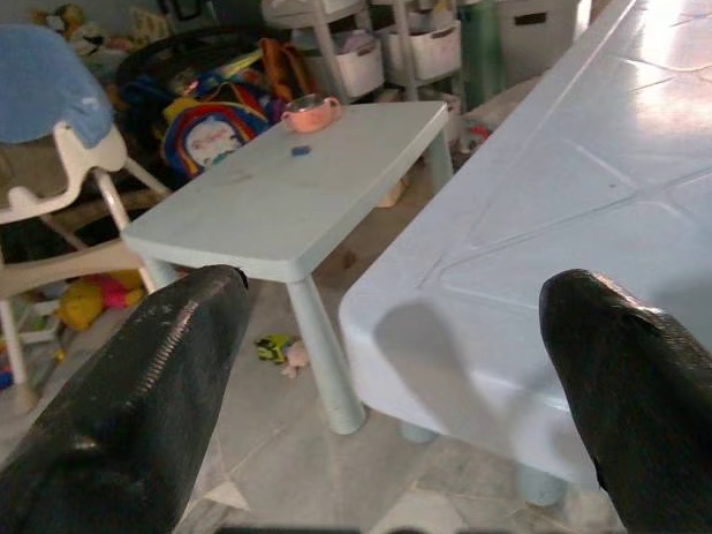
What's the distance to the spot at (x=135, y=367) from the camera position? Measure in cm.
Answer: About 6.5 cm.
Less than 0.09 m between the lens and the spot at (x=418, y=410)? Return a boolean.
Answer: False
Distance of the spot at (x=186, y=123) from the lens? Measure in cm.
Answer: About 135.4 cm.
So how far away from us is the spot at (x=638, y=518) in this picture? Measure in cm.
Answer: About 7.2 cm.
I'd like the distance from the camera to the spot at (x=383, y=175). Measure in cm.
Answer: About 92.8 cm.
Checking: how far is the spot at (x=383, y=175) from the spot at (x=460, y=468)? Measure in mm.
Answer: About 575 mm.
